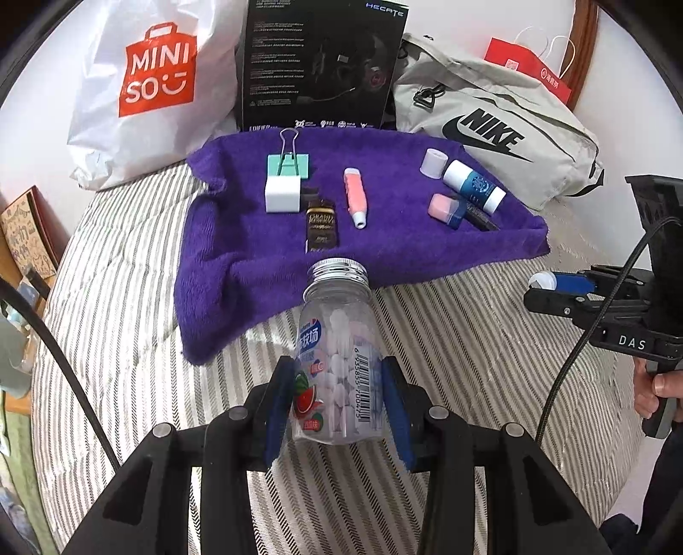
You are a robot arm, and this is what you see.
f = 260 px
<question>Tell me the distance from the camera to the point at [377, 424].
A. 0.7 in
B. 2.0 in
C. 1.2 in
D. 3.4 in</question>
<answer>D</answer>
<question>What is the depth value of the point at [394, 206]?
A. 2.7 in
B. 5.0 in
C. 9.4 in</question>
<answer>C</answer>
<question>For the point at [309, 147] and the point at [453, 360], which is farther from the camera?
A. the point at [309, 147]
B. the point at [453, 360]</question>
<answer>A</answer>
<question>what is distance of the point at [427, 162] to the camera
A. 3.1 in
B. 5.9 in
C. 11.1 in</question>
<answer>C</answer>
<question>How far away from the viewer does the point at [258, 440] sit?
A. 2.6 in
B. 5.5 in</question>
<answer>A</answer>
